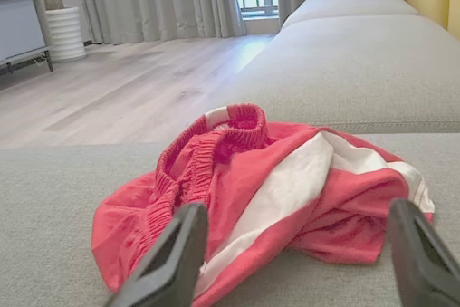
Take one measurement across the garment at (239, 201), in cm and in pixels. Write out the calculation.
Real size ≈ 22.1 cm
Endpoints: (92, 246), (396, 155)
Size in the image = √((396 − 92)² + (246 − 155)²) = 317 px
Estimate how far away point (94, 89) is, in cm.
245.5
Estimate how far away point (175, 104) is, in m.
2.043
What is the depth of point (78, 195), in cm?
38.9
